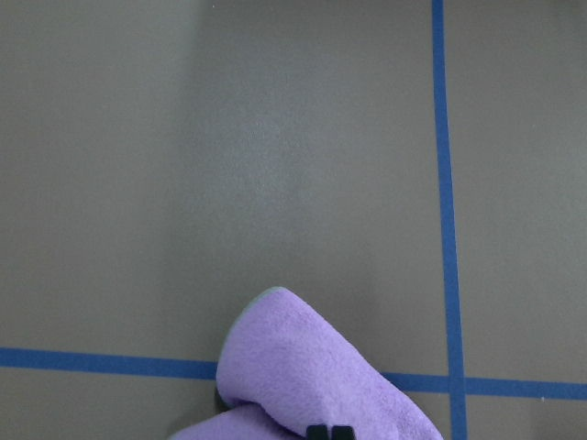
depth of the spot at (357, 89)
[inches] Depth: 12.5in.
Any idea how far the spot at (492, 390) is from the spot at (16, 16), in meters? Around 0.409m.
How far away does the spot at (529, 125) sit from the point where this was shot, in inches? 12.9in.
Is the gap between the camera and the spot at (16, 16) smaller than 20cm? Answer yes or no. no
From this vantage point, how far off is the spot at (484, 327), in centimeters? 27.3cm.
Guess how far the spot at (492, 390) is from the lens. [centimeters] I'd say 26.1cm.
